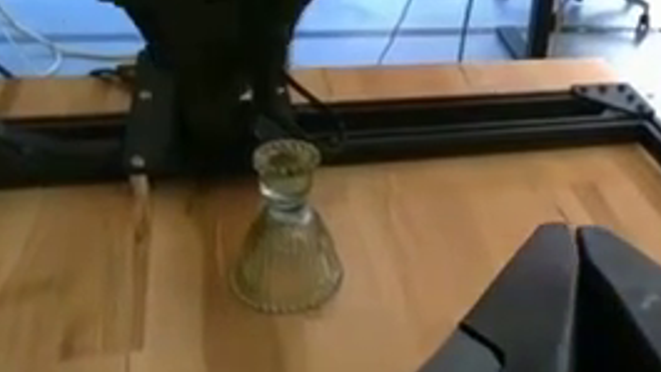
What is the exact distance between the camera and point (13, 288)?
541mm

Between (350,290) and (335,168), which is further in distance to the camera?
(335,168)

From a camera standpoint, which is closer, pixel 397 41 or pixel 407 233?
pixel 407 233

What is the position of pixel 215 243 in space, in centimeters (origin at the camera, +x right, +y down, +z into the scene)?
(-7.2, 3.7, 57.5)

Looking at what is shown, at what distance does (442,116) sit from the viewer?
70.7 cm

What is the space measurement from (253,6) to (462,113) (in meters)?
0.238

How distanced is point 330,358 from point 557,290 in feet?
1.348

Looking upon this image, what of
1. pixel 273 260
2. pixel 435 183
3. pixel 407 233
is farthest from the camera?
pixel 435 183

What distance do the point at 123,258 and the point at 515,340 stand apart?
515 mm

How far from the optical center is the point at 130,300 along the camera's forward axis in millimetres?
529

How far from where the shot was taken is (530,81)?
0.772 metres

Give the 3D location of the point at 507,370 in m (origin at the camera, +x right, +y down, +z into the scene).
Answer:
(0.015, 0.015, 0.066)

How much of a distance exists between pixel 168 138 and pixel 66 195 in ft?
0.257

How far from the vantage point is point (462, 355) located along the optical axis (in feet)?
0.227

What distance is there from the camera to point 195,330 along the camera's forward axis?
0.506 m

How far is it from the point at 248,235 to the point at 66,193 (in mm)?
160

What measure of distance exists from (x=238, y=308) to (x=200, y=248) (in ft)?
0.215

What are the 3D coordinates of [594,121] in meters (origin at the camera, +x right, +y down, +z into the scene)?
(0.236, -0.057, 0.696)

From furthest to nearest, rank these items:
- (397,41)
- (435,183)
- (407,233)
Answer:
(397,41), (435,183), (407,233)

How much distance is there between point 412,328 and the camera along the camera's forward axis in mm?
501

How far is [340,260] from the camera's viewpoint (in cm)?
55.7

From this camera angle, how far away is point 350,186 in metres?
0.634

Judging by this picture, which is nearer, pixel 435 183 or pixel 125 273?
pixel 125 273
